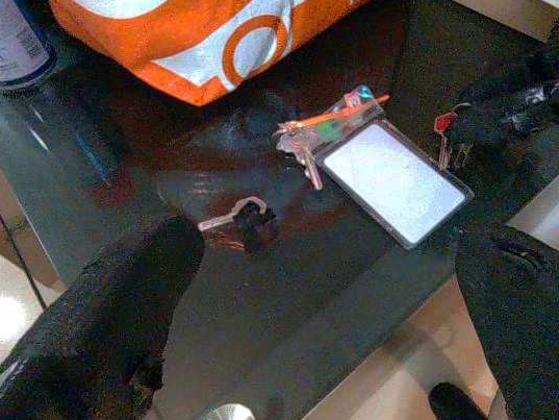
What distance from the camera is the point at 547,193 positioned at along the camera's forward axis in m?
0.281

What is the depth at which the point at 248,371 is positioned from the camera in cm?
24.0

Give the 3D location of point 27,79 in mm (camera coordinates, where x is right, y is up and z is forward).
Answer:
(-219, 113, 370)

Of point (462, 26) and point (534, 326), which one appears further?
point (462, 26)

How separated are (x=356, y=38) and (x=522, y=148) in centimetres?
17.1

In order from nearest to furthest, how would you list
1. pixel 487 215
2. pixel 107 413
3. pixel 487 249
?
pixel 107 413 → pixel 487 249 → pixel 487 215

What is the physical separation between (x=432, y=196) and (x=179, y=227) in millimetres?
214

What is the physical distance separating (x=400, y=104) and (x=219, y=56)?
0.462ft

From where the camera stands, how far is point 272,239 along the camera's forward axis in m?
0.279

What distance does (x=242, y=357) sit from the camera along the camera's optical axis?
0.244 meters

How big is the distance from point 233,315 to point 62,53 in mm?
307

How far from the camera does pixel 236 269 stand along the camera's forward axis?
10.68 inches

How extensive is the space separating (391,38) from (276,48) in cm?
11.0

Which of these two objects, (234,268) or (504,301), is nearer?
(504,301)

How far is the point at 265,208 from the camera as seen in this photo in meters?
0.275

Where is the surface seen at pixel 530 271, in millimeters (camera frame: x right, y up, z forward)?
(45, -11, 75)

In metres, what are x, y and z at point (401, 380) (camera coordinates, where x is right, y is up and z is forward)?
(0.214, -0.300, 0.740)

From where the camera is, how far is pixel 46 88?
0.380 metres

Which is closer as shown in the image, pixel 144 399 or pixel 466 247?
pixel 144 399

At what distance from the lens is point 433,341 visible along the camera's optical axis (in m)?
0.765

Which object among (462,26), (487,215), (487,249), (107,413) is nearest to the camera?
(107,413)

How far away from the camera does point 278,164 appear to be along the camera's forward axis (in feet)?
1.017

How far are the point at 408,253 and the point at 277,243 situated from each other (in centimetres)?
8.3
